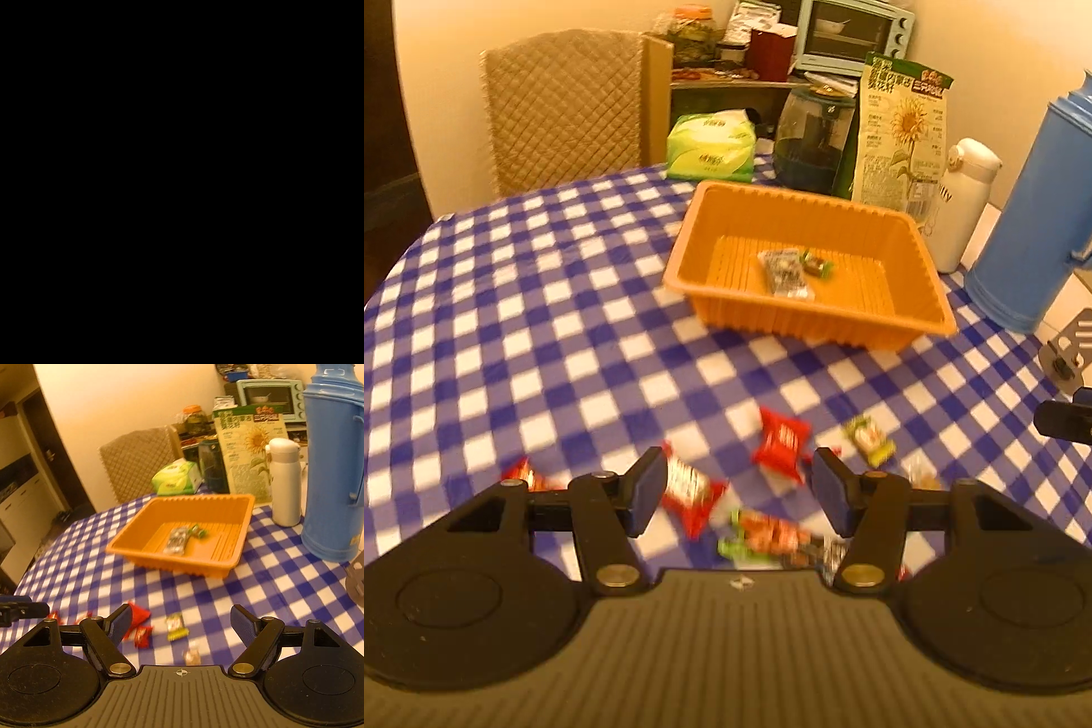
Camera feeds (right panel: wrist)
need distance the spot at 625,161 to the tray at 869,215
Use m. 0.847
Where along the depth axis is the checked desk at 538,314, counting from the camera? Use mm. 396
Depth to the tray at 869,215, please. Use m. 0.471
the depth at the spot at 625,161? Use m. 1.059
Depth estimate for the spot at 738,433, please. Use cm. 33.6
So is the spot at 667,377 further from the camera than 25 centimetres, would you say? Yep
